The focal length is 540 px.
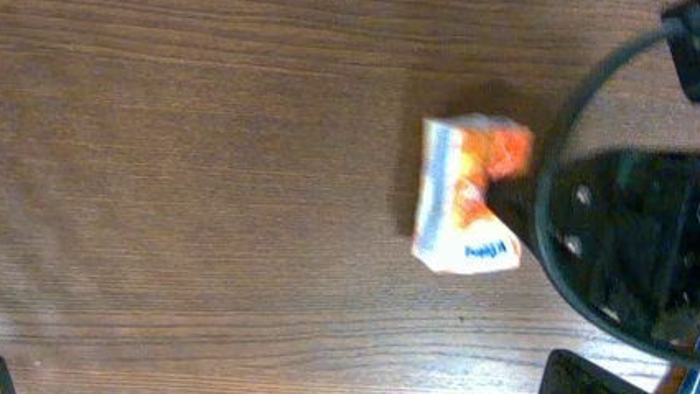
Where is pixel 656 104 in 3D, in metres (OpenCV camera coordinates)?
(0.165, -0.051, 0.314)

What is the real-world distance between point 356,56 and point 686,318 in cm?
18.2

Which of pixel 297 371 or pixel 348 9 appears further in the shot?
pixel 297 371

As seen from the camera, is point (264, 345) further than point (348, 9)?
Yes

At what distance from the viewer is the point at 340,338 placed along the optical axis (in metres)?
0.32

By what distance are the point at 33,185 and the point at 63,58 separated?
7.0 centimetres

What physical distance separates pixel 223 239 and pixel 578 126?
0.20m

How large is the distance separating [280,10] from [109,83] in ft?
0.32

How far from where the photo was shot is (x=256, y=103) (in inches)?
10.94

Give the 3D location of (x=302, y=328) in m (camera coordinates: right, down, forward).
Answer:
(-0.029, 0.076, 0.310)

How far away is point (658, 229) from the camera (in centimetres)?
20.2

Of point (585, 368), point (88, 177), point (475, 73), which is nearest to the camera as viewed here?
point (585, 368)

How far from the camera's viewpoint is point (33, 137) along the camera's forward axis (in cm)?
26.2

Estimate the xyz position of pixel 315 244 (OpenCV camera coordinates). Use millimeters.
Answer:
(-20, 27, 300)

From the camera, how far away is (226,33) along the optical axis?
268mm

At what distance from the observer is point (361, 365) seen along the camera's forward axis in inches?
12.62

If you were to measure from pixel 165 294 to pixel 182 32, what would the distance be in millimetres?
143

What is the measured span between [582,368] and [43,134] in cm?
26.9

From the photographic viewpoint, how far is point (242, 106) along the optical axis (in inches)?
10.91

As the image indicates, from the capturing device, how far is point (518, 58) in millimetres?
295

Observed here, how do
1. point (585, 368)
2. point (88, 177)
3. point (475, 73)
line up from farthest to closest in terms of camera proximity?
1. point (475, 73)
2. point (88, 177)
3. point (585, 368)

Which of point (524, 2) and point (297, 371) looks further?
point (297, 371)

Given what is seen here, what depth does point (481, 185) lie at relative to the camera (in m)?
0.28
